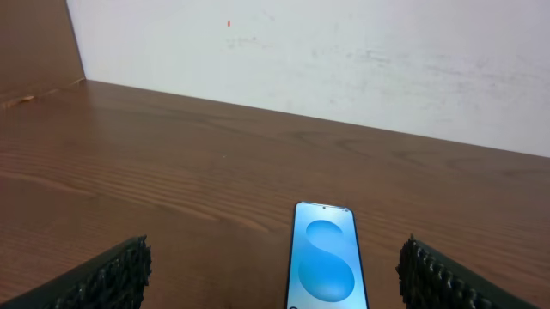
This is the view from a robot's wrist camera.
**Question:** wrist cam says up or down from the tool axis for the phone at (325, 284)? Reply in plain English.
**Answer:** Going by the hand-eye camera, the hand must shift toward the phone down.

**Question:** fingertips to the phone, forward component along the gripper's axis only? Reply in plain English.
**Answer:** The approach depth from the fingertips to the phone is about 0.112m.

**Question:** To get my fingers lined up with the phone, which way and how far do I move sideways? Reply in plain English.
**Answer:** The arm's lateral step to align the jaws with the phone is 0.046m right.

